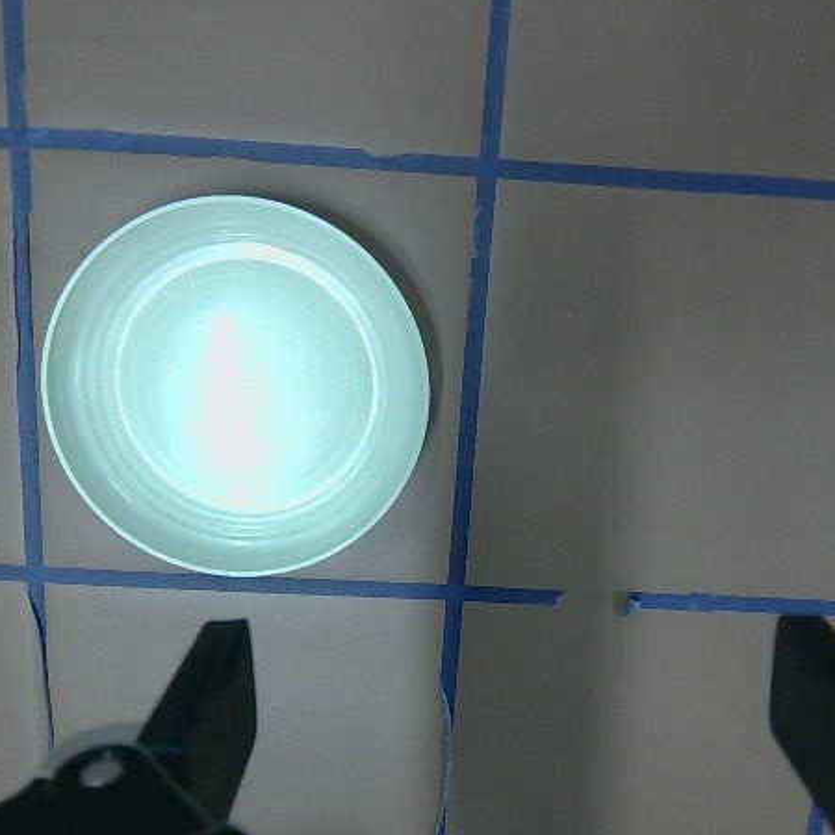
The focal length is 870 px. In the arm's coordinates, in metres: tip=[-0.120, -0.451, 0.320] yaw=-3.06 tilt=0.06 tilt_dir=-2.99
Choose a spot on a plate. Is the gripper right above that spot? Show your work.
Plate: pixel (238, 379)
Where the gripper would land: (447, 386)
Offset right in the picture ≈ -0.112 m
Offset up in the picture ≈ 0.008 m
Picture right, in the arm's axes = (cos(yaw), sin(yaw)) = (cos(-3.06), sin(-3.06)) = (-0.997, -0.082)
Picture up, in the arm's axes = (-sin(yaw), cos(yaw)) = (0.082, -0.997)
Move = offset right × picture right + offset up × picture up = -0.112 × (-0.997, -0.082) + 0.008 × (0.082, -0.997) = (0.112, 0.001) m
New position = tip + move = (-0.120, -0.451) + (0.112, 0.001) = (-0.008, -0.450) m
Distance to move = √(0.112² + 0.001²) = 0.112 m
Lined up (within 0.02 m)? 0.112 ≥ 0.02, so no
